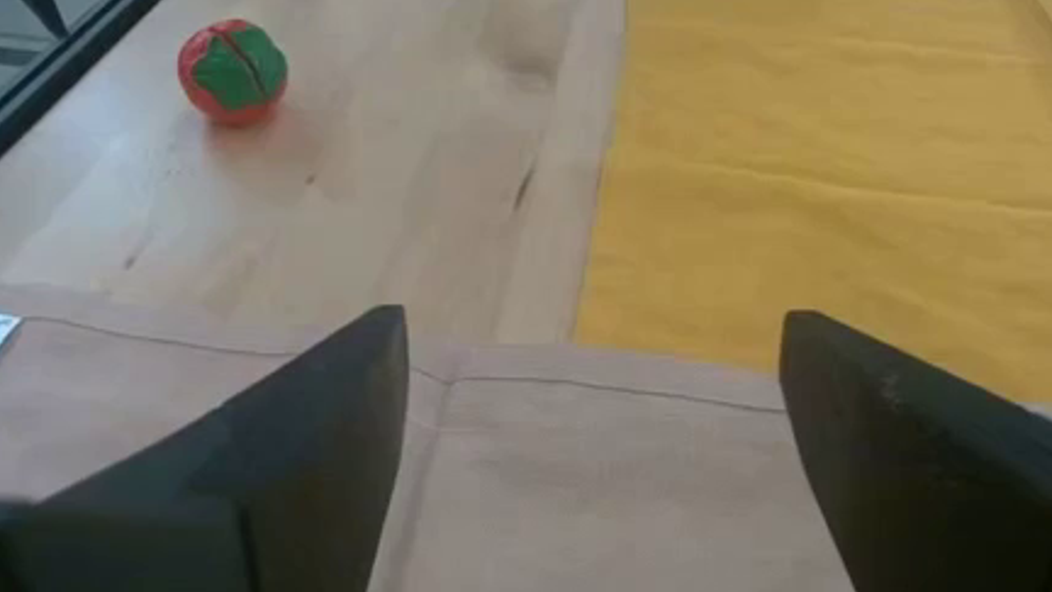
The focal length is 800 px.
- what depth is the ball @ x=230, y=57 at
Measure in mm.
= 329
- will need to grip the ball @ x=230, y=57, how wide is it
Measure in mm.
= 44
